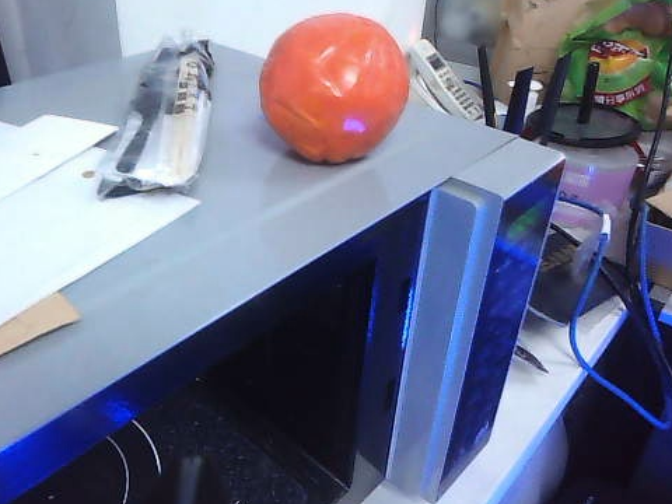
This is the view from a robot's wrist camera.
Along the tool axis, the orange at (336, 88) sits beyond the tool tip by 223 millimeters.
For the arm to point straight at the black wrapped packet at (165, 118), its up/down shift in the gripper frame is 49 millimeters down.
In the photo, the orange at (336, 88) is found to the right of the gripper.
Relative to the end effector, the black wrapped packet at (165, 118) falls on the left.
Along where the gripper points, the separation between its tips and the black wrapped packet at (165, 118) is 273 millimeters.
